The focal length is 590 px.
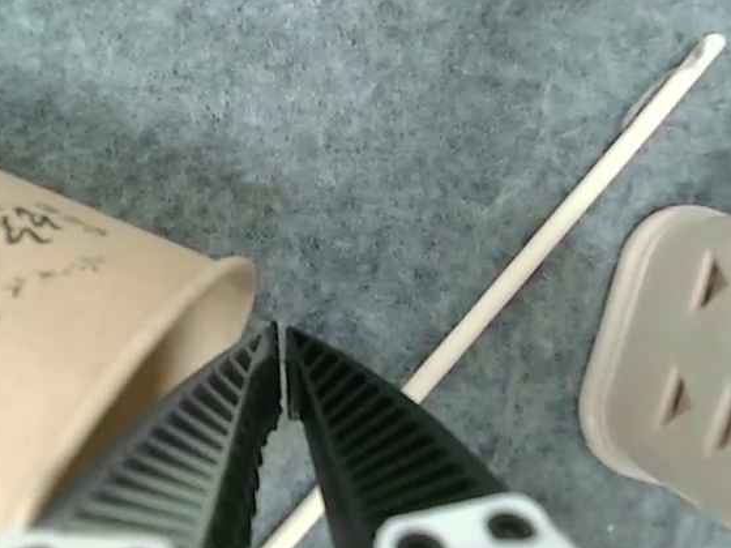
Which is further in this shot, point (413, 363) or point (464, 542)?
point (413, 363)

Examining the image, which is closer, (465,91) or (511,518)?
(511,518)

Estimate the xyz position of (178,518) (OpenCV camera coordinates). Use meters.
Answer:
(-0.024, 0.032, 0.076)

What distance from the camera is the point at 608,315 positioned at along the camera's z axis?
159mm

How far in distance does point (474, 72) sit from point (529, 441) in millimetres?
100

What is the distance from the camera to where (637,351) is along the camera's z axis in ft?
0.487

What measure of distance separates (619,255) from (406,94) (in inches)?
2.85

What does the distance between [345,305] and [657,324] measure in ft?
0.249

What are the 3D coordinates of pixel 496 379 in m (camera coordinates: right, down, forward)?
(0.035, 0.028, 0.161)

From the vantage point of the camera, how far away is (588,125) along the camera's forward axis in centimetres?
15.9

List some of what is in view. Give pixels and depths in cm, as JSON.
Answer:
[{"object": "stray stick", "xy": [554, 223], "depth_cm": 15.8}]

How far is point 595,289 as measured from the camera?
16.3 centimetres

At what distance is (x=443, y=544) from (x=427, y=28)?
0.125m

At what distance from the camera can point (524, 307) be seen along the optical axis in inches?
6.33

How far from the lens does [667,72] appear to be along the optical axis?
16.1 centimetres

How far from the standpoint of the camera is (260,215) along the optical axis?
14.9 centimetres

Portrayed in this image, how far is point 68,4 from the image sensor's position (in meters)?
0.141
